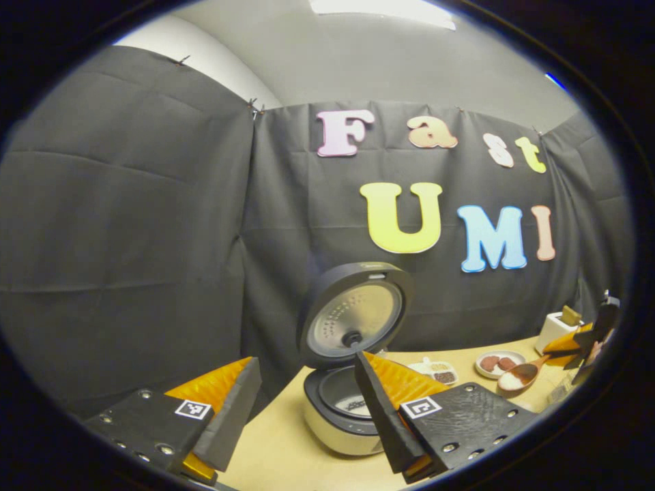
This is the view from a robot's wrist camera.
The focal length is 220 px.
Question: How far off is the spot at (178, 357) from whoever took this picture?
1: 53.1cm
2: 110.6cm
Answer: 1

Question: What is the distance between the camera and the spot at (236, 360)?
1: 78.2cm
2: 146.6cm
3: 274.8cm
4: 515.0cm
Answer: 1

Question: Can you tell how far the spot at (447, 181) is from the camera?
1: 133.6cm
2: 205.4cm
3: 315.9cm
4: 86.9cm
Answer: 4

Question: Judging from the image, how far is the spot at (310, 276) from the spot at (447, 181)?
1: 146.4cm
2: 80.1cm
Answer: 2

